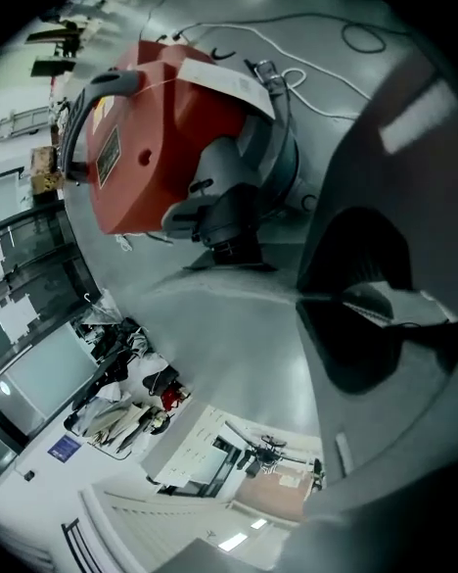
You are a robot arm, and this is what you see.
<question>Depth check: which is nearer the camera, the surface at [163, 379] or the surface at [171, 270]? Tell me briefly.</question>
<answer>Should be the surface at [171, 270].</answer>
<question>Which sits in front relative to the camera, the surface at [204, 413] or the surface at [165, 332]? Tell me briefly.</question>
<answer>That's the surface at [165, 332].</answer>
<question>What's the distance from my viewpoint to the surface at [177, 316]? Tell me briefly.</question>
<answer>Its depth is about 0.99 m.</answer>
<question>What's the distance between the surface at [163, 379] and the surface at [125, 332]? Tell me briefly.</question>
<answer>About 0.76 m apart.</answer>
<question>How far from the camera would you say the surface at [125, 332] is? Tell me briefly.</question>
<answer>Depth: 1.52 m.</answer>
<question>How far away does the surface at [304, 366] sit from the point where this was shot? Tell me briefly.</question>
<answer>It's 0.68 m away.</answer>
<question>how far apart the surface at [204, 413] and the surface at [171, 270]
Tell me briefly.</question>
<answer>About 2.69 m.</answer>
